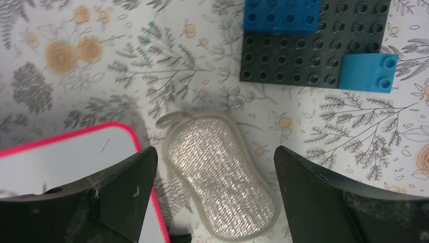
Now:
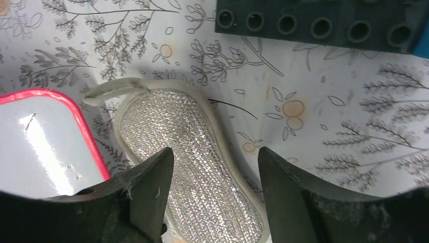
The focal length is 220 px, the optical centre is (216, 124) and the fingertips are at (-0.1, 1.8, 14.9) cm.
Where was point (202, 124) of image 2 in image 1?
[231, 138]
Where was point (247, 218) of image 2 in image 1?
[265, 204]
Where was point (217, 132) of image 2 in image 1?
[242, 142]
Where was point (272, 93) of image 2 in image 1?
[272, 115]
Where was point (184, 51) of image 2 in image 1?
[216, 93]
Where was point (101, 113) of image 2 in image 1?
[142, 142]
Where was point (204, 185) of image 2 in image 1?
[232, 185]
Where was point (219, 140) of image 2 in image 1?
[243, 147]
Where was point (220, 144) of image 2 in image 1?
[244, 150]
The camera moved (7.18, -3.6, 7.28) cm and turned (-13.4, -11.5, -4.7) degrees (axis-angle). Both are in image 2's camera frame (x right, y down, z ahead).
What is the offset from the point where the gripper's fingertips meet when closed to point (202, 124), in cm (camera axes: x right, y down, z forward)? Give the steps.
Same point in image 1: (231, 138)
Lens distortion: small
Without the rotation = (231, 138) rotated by (13.4, 11.5, 4.7) degrees = (278, 89)
Disparity in x = 278 - 202 = 76 px
Pixels from centre = 278 - 216 = 62 px
Depth = (focal length · move right - pixels from centre · move ahead) / disparity = (220 · 7.18 - 62 · 7.28) / 76 = (1579.6 - 451.36) / 76 = 1128.24 / 76 = 14.8 cm
Right of the camera = (x - centre x) · depth / focal length = (202 - 216) · 14.8 / 220 = -0.9 cm
Down from the camera = (y - centre y) · depth / focal length = (124 - 124) · 14.8 / 220 = 0.0 cm
From the fingertips = (right, down, depth) - fingertips = (-0.9, 0.0, 14.8) - (-0.1, 1.8, 14.9) = (-0.8, -1.8, -0.1) cm
If I closed now, would that point be between the fingertips? maybe
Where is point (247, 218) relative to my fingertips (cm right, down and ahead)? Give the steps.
Same point in image 1: (265, 204)
Lens distortion: small
Without the rotation = (265, 204) rotated by (13.4, 11.5, 4.7) degrees = (305, 158)
Disparity in y = 158 - 218 = -60 px
Pixels from centre = 158 - 124 = 34 px
Depth = (focal length · move down - pixels from centre · move ahead) / disparity = (220 · (-3.6) - 34 · 7.28) / (-60) = (-792 - 247.52) / (-60) = -1039.52 / (-60) = 17.3 cm
Right of the camera = (x - centre x) · depth / focal length = (247 - 216) · 17.3 / 220 = 2.4 cm
Down from the camera = (y - centre y) · depth / focal length = (218 - 124) · 17.3 / 220 = 7.4 cm
From the fingertips = (right, down, depth) - fingertips = (2.4, 7.4, 17.3) - (-0.1, 1.8, 14.9) = (2.5, 5.6, 2.4) cm
If I closed now, would that point be between the fingertips? no
